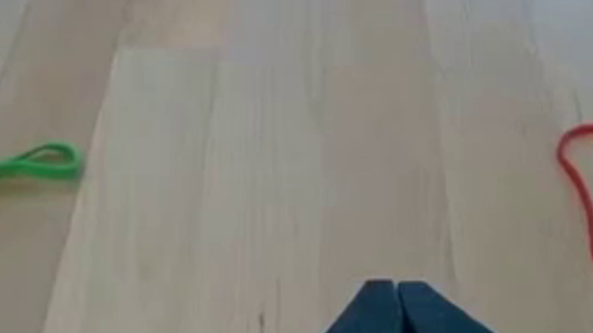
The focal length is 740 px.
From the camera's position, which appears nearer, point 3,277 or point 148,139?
point 3,277

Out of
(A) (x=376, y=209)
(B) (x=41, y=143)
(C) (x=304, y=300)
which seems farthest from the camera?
(B) (x=41, y=143)

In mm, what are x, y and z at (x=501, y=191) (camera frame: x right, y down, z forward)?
(77, 10, 276)

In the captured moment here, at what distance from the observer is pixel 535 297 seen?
247 millimetres

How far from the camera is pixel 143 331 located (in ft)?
0.798

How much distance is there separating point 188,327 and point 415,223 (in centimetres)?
8.9

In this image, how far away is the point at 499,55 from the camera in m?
0.321

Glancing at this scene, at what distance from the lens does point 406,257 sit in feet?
0.849

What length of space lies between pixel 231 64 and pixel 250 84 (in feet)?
0.050

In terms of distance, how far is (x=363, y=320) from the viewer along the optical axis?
9.1 centimetres

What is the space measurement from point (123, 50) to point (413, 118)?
13.2 cm

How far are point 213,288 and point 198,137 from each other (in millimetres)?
70

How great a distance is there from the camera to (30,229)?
0.886ft

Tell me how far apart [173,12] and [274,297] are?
6.23 inches

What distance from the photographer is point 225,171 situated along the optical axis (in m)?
0.285

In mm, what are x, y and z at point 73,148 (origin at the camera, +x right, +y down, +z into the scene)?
(-89, -7, 293)

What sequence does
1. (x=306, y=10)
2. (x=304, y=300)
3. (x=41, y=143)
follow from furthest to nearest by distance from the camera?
1. (x=306, y=10)
2. (x=41, y=143)
3. (x=304, y=300)

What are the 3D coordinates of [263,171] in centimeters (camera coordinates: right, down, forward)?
(-1.3, 0.2, 28.4)

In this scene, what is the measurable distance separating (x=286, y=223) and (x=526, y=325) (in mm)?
91

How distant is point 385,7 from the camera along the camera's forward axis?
13.48 inches

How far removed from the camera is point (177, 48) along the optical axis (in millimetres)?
329

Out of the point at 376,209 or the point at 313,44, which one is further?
the point at 313,44
